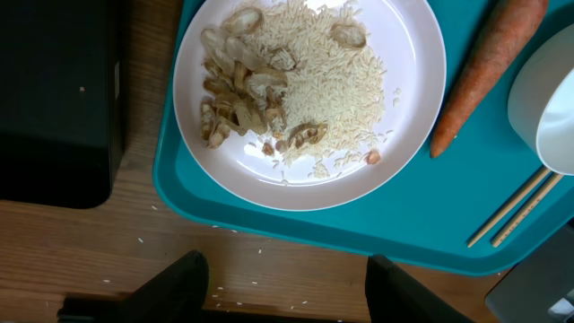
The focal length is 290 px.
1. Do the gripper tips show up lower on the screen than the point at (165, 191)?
Yes.
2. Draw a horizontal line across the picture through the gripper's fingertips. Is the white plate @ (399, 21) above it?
Yes.
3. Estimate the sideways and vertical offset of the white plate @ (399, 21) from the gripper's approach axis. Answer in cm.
To center the white plate @ (399, 21) on the tool axis, the gripper moves 7.3 cm to the right and 7.2 cm up.
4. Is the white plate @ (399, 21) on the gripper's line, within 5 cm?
No.
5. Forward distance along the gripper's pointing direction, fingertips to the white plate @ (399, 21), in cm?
About 14.0 cm.
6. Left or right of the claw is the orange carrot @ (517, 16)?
Right, judging by the image.
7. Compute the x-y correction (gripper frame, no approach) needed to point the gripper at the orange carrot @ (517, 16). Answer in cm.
Shift 14.1 cm to the right and 7.5 cm up.
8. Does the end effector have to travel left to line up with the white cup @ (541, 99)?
No.
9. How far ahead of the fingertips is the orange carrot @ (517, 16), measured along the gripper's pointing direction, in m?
0.128 m or so.
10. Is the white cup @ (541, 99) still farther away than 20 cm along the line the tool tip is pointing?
No.
